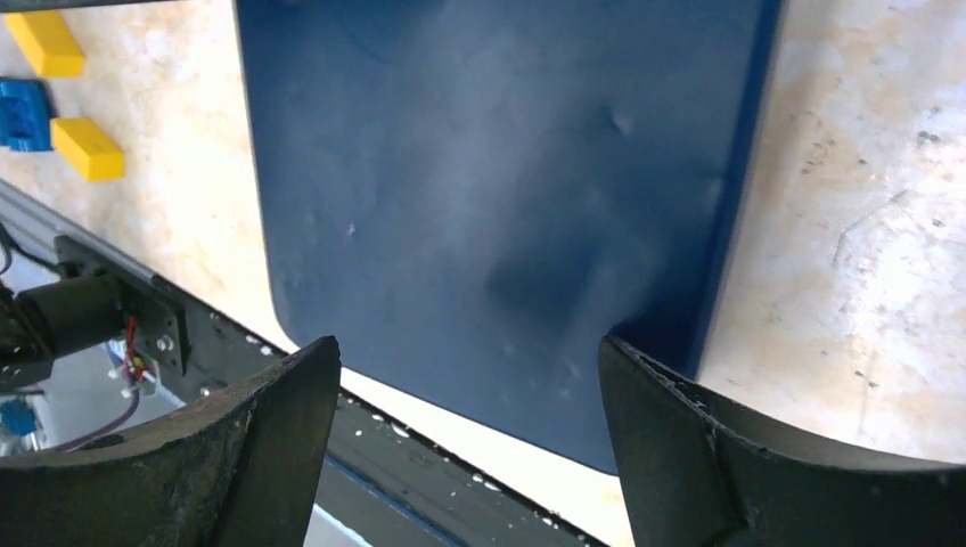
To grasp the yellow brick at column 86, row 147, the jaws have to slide left.
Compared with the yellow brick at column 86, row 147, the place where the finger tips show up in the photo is lower.
